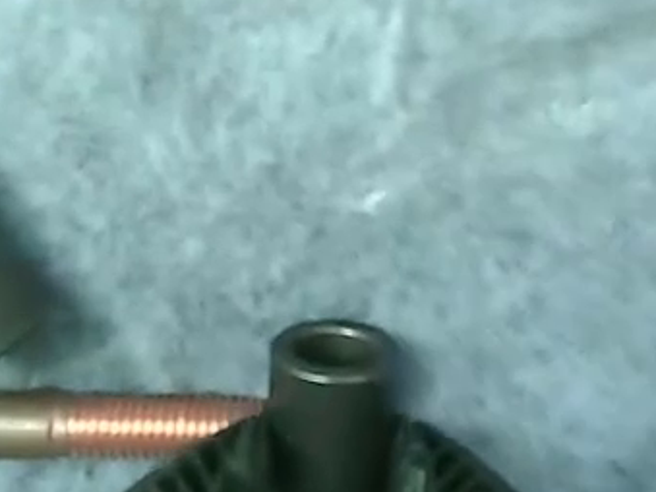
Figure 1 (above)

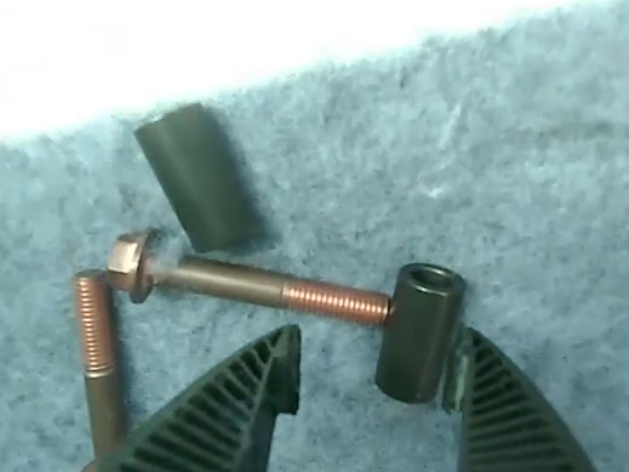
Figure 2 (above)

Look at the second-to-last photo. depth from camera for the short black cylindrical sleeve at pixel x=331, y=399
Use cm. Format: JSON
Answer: {"answer_cm": 10.6}
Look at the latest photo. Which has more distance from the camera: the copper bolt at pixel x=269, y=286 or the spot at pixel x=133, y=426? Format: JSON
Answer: {"answer": "spot at pixel x=133, y=426"}
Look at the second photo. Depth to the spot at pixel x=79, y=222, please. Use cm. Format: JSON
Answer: {"answer_cm": 15.7}
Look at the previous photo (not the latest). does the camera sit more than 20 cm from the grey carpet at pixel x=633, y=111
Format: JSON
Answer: {"answer": false}
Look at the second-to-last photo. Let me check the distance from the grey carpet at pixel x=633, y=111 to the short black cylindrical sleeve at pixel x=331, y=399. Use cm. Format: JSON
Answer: {"answer_cm": 4.9}
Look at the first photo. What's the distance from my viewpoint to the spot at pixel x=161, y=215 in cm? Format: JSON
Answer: {"answer_cm": 10.8}
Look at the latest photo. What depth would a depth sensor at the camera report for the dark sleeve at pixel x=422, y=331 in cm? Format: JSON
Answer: {"answer_cm": 13.6}
